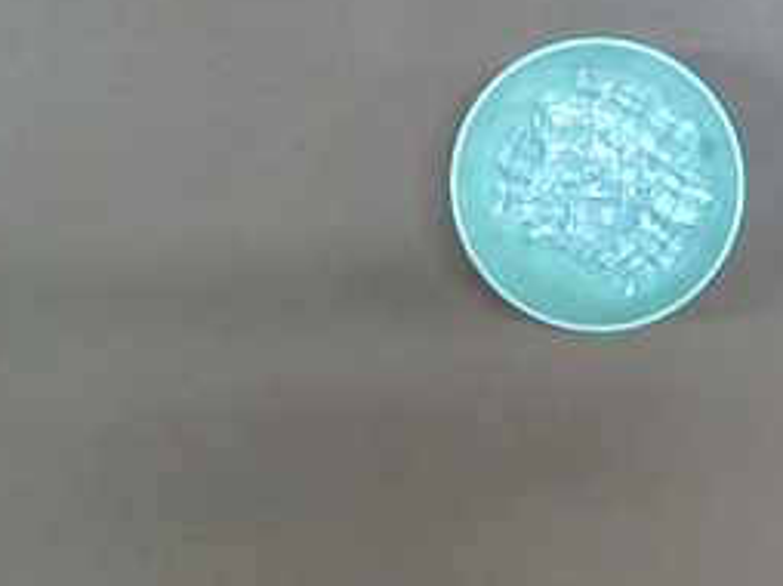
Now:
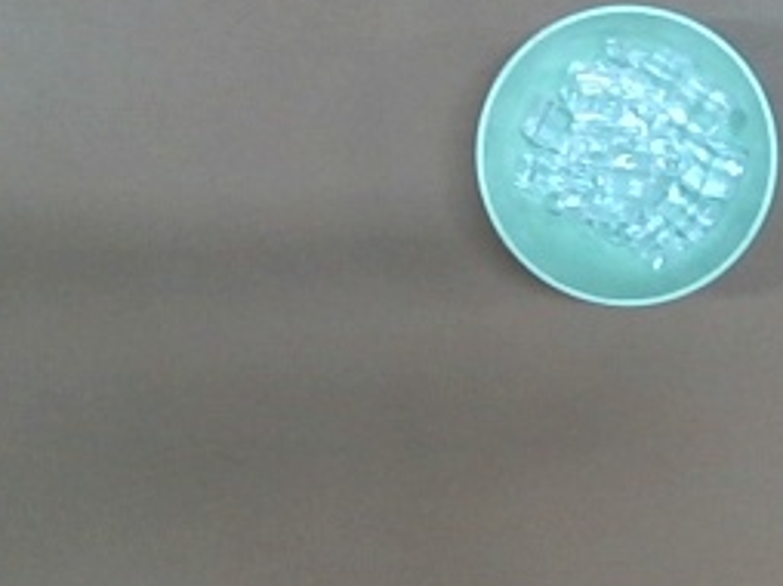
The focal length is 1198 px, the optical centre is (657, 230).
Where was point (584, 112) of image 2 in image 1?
[556, 143]
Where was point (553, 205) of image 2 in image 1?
[527, 233]
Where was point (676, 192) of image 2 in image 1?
[647, 220]
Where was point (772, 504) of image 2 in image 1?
[748, 526]
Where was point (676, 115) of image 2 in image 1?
[646, 144]
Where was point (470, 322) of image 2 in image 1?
[447, 350]
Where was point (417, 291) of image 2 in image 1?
[395, 320]
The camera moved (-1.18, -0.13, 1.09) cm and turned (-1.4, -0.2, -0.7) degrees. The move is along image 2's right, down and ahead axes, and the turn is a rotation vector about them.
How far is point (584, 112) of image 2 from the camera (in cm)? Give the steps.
Same point in image 1: (556, 143)
Lens distortion: small
Without the rotation = (556, 143) rotated by (1.4, 0.2, 0.7) degrees = (561, 112)
Parallax in x = 561 - 584 = -23 px
Pixels from centre = 561 - 657 = -96 px
Depth = (focal length · move right - pixels from centre · move ahead) / parallax = (1198 · (-1.18) - (-96) · 1.09) / (-23) = (-1413.64 - (-104.64)) / (-23) = -1309 / (-23) = 56.9 cm
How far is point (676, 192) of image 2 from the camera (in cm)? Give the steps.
Same point in image 1: (647, 220)
Lens distortion: small
Without the rotation = (647, 220) rotated by (1.4, 0.2, 0.7) degrees = (651, 191)
Parallax in x = 651 - 676 = -25 px
Pixels from centre = 651 - 657 = -6 px
Depth = (focal length · move right - pixels from centre · move ahead) / parallax = (1198 · (-1.18) - (-6) · 1.09) / (-25) = (-1413.64 - (-6.54)) / (-25) = -1407.1 / (-25) = 56.3 cm
